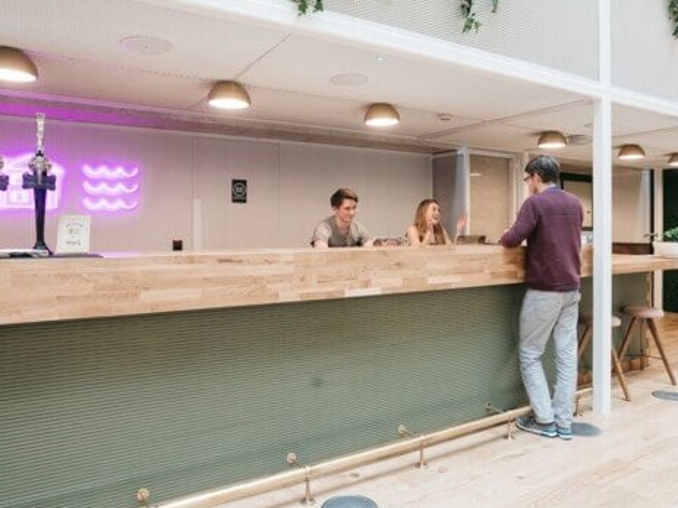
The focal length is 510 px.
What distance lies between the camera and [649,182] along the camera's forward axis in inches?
345

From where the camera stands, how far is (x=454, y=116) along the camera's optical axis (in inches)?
191

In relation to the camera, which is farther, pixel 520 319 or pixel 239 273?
pixel 520 319

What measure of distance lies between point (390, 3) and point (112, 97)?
261cm

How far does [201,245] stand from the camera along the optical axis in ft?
17.0

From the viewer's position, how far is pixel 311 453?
2.88 m

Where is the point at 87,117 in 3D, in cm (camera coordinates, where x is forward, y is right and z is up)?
(457, -224, 122)

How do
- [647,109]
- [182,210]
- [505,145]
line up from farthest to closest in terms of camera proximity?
[505,145]
[182,210]
[647,109]

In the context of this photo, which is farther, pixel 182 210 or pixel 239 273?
pixel 182 210

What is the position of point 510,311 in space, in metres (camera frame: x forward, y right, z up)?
(3.72, 1.24, -0.41)

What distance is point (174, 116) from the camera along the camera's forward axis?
479 cm

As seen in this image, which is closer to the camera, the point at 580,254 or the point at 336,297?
the point at 336,297

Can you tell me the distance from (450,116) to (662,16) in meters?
1.92

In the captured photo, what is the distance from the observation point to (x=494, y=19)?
3.18 m

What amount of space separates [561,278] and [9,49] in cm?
362

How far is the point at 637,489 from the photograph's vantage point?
270 centimetres

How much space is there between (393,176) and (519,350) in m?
3.20

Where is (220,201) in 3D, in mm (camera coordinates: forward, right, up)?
(5258, -1208, 545)

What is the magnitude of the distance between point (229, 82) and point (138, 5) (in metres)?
1.45

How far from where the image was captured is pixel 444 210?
21.3ft

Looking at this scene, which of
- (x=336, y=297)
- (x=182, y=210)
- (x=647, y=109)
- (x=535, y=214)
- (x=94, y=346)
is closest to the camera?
(x=94, y=346)

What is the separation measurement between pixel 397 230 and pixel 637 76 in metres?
3.12

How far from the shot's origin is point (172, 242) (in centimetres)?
504
